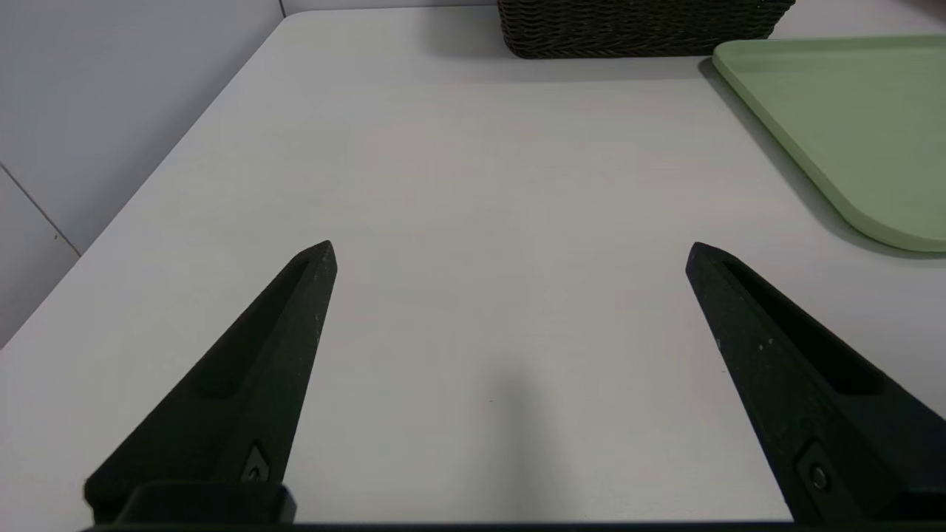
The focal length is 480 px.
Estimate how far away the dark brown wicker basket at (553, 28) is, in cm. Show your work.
Actual size ~ 23.8 cm
Edges: (502, 29), (772, 29)
Size in the image = 772 - 502 = 270 px
Depth = focal length * actual size / size in the image = 480 * 23.8 / 270 = 42.3 cm
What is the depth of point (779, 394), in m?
0.085
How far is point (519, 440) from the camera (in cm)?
18.1
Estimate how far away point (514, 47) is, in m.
0.429
